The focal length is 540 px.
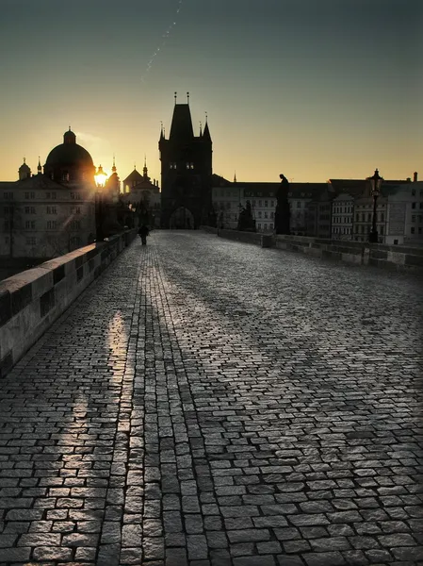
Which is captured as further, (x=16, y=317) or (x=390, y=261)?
(x=390, y=261)

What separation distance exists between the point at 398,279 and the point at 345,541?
13.2 metres

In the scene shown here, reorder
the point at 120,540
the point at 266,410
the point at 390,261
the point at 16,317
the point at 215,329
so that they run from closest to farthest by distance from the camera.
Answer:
the point at 120,540 < the point at 266,410 < the point at 16,317 < the point at 215,329 < the point at 390,261

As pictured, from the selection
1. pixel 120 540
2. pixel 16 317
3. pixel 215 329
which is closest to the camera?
pixel 120 540

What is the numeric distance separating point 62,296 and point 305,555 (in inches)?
300

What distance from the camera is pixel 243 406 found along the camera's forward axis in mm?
4859

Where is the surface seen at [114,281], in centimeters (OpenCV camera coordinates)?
(-266, -4, 1493)

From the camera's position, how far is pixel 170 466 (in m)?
3.70

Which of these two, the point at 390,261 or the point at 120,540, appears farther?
the point at 390,261

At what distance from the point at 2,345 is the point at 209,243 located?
33.8m

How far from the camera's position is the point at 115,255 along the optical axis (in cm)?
2439

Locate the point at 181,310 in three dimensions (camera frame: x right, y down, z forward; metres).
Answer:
(-0.55, 0.51, 9.96)

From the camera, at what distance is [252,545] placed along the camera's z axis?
9.29 ft

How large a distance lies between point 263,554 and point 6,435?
2337mm

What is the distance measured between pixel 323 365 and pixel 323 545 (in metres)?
3.41

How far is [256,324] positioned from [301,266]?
11704 millimetres

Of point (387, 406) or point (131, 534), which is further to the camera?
point (387, 406)

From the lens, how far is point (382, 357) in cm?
654

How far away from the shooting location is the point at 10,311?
602 centimetres

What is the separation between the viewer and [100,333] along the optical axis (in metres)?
7.91

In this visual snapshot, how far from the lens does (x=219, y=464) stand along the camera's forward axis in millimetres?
3729

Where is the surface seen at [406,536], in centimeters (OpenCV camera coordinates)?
(104, 135, 290)

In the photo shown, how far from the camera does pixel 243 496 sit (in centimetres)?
331
